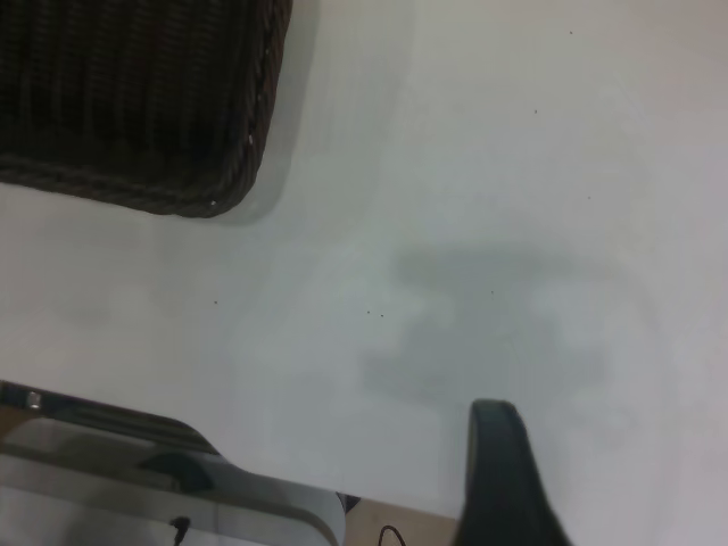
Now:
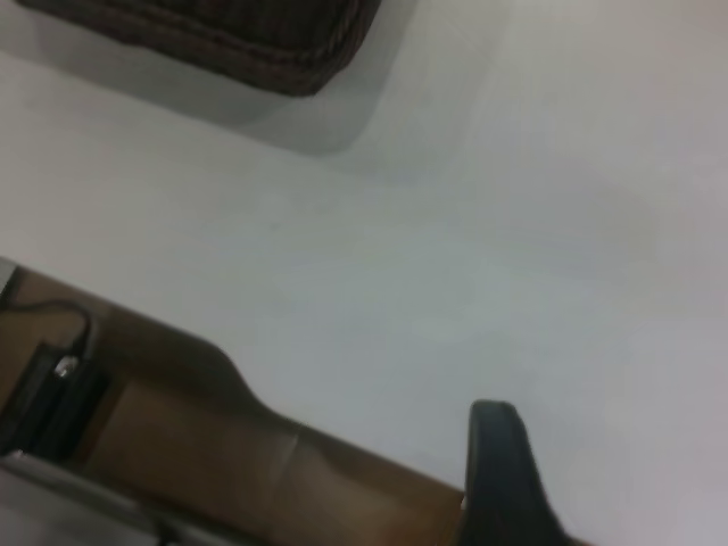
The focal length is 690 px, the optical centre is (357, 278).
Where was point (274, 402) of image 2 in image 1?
[247, 465]
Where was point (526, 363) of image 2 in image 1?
[462, 396]
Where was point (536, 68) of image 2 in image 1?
[442, 100]
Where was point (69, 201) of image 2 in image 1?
[19, 310]
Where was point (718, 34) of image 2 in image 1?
[622, 31]
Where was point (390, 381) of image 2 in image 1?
[346, 431]
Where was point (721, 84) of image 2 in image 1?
[627, 88]
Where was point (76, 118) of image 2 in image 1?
[2, 225]
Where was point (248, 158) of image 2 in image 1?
[177, 240]
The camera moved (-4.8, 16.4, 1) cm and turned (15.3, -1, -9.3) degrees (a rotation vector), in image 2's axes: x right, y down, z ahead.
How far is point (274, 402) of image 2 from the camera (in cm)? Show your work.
In image 1: (247, 465)
Lens distortion: small
Without the rotation = (247, 465) rotated by (-15.3, 1, 9.3) degrees = (199, 659)
Shift in y = 659 − 402 = 257 px
Pixels from centre = 659 − 278 = 381 px
Depth = (focal length × move down − pixels from centre × move ahead) ÷ shift = (690 × 16.4 − 381 × 1) ÷ 257 = (11316 − 381) ÷ 257 = 10935 ÷ 257 = 42.5 cm
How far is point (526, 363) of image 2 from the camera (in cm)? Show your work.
In image 1: (462, 396)
Lens distortion: small
Without the rotation = (462, 396) rotated by (-15.3, 1, 9.3) degrees = (446, 618)
Shift in y = 618 − 363 = 255 px
Pixels from centre = 618 − 278 = 340 px
Depth = (focal length × move down − pixels from centre × move ahead) ÷ shift = (690 × 16.4 − 340 × 1) ÷ 255 = (11316 − 340) ÷ 255 = 10976 ÷ 255 = 43.0 cm
